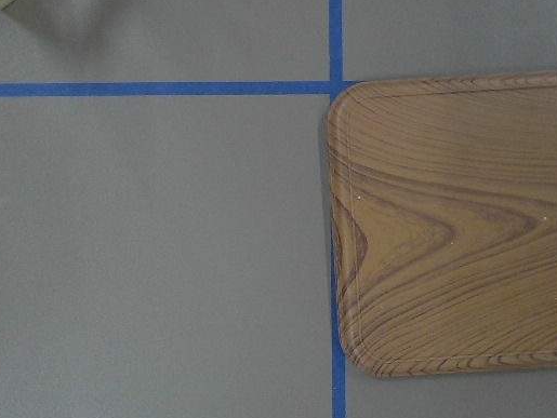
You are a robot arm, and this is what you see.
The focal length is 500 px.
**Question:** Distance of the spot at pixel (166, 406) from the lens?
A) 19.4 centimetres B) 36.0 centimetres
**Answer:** B) 36.0 centimetres

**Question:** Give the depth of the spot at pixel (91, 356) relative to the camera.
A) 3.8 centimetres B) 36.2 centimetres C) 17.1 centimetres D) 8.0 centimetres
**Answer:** B) 36.2 centimetres

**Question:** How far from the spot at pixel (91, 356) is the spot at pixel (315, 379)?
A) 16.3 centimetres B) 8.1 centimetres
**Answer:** A) 16.3 centimetres

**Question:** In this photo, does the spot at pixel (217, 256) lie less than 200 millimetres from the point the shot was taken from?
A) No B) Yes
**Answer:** A) No

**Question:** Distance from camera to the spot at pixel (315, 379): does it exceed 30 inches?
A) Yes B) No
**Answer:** B) No

